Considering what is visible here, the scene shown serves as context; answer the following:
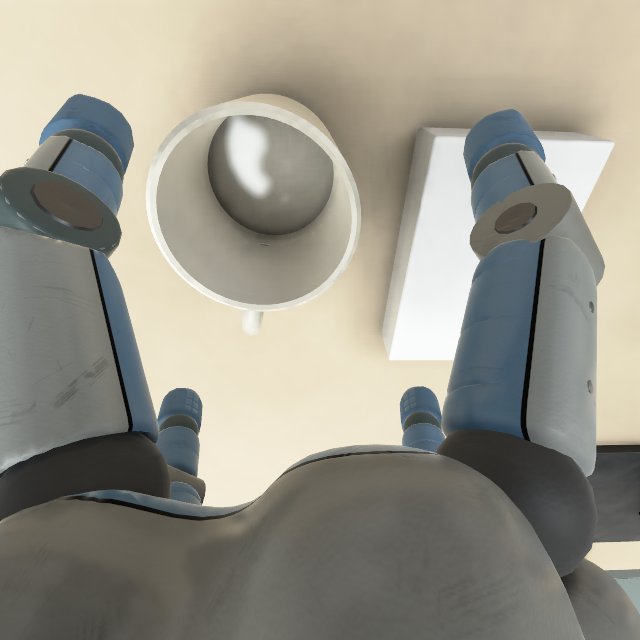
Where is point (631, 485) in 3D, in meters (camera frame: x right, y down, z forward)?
(0.414, 0.220, 0.456)

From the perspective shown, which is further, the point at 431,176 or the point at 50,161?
the point at 431,176

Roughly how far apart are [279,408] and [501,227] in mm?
313

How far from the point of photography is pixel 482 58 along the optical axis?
0.19 meters

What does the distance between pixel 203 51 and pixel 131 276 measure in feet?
0.51

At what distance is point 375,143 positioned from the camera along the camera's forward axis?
0.21 metres

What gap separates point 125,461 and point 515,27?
25.6 cm

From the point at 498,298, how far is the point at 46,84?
0.835 ft

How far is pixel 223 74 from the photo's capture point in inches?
7.43

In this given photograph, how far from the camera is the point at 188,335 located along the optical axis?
0.29 m

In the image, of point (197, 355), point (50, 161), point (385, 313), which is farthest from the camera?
point (197, 355)

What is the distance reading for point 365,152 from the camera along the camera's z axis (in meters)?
0.21

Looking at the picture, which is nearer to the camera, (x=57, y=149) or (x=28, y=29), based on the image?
(x=57, y=149)

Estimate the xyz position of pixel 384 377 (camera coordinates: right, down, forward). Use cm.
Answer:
(6.3, 5.6, 33.4)

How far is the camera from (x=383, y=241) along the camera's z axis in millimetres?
250

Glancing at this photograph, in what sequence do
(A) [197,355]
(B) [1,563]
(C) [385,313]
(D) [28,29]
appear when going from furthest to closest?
1. (A) [197,355]
2. (C) [385,313]
3. (D) [28,29]
4. (B) [1,563]

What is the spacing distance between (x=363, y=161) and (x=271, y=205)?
0.07 metres

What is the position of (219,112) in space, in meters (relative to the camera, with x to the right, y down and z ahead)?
(-0.036, -0.073, 0.121)

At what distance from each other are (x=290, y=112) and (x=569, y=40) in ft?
0.58

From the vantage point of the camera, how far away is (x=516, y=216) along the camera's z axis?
0.07m

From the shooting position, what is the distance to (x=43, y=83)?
0.617 ft

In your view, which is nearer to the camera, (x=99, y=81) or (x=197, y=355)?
(x=99, y=81)

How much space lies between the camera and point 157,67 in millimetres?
186
